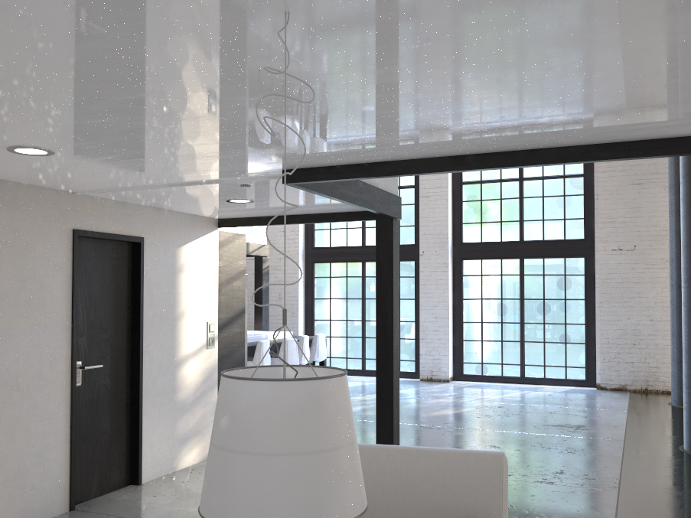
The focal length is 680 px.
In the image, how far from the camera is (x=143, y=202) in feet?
17.9

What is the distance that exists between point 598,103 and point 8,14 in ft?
6.75

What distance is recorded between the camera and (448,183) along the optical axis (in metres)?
12.2

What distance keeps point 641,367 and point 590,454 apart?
4.93 m

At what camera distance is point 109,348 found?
209 inches

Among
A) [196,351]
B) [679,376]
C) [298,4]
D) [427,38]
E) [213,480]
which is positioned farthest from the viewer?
[679,376]

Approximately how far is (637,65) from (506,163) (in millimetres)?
1315

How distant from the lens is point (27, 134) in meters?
3.18

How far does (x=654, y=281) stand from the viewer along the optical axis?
1080 cm

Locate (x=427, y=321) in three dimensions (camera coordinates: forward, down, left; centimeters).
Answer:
(1227, 114, -149)

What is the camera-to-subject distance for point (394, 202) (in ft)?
18.8

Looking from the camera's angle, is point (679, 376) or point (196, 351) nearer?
point (196, 351)

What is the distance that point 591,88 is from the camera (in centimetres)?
246

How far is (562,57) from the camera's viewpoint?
2.14 m

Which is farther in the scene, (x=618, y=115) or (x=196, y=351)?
(x=196, y=351)

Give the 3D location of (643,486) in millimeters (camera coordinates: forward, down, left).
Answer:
(5406, 1833, -2407)

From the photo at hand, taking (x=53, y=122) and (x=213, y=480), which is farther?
(x=53, y=122)

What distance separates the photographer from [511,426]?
7925mm

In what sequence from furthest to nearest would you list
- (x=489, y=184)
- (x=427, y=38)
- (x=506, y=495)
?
(x=489, y=184) → (x=506, y=495) → (x=427, y=38)

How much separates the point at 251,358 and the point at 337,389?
7948 mm

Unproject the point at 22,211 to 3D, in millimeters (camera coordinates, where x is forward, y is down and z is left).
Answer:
(4529, -314, 2142)

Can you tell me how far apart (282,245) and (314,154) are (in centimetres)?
1000

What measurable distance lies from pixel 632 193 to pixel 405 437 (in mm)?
6214
